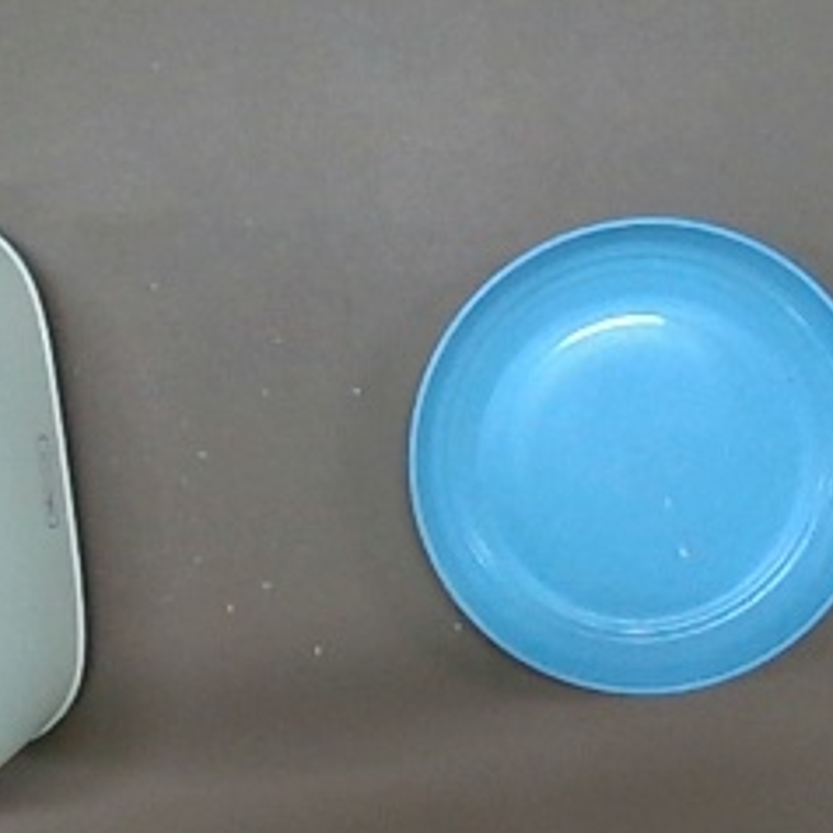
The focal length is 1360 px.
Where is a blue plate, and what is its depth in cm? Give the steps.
Position in the image: (649, 425)
Edges: (647, 218), (647, 691)
Span in the image = 691 - 218 = 473 px
Real span ≈ 19.9 cm
Depth = focal length × real span / span in the image = 1360 × 19.9 / 473 = 57.2 cm
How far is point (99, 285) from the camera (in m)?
0.58
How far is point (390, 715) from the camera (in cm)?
60.3
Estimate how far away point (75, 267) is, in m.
0.58
